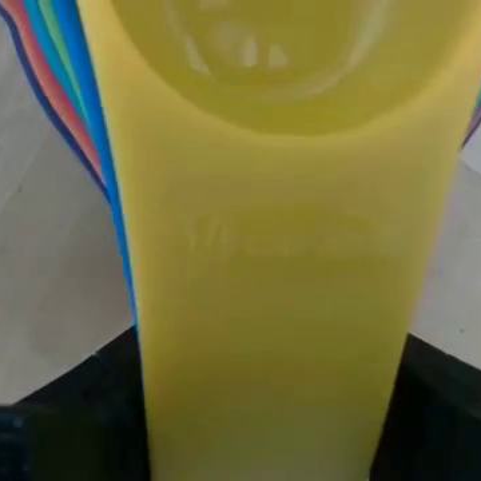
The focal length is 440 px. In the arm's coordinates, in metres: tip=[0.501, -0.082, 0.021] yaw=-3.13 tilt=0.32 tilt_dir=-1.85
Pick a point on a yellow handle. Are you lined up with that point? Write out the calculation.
Yellow handle: pixel (286, 104)
Where the gripper would land: (251, 317)
Error right in the picture ≈ -0.008 m, after correcting for the viewing angle (in raw pixels, the point is right of the landing spot)
Error up in the picture ≈ 0.038 m
Picture right, in the arm's axes = (cos(yaw), sin(yaw)) = (cos(-3.13), sin(-3.13)) = (-1.000, -0.012)
Picture up, in the arm's axes = (-sin(yaw), cos(yaw)) = (0.012, -1.000)
Move = error right × picture right + error up × picture up = -0.008 × (-1.000, -0.012) + 0.038 × (0.012, -1.000) = (0.008, -0.038) m
Target = tip + move = (0.501, -0.082) + (0.008, -0.038) = (0.509, -0.120) m
Distance to move = √(0.008² + (-0.038)²) = 0.039 m
Lined up (within 0.02 m)? 0.039 ≥ 0.02, so no
